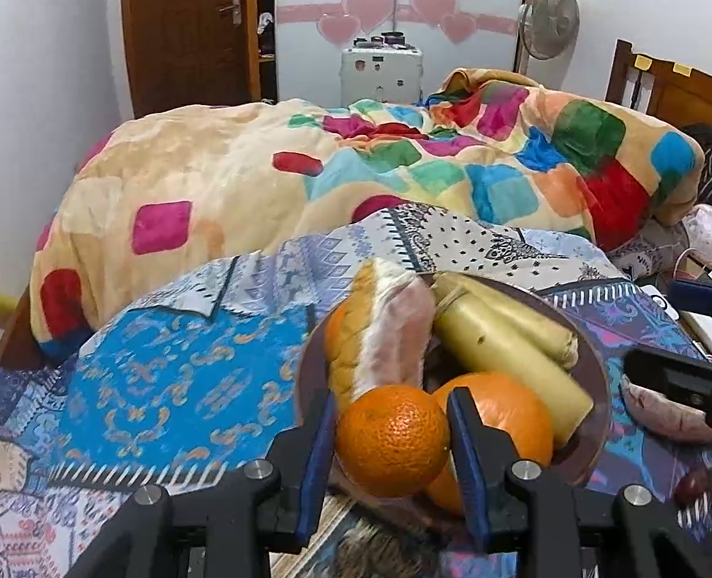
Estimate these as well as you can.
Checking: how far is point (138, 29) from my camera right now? 1.732 metres
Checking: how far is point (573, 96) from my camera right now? 0.628 metres
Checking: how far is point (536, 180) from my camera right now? 0.561 metres
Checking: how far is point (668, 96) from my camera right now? 0.940 metres
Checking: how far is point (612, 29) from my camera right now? 1.112 metres
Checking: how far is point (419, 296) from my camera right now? 0.202 metres
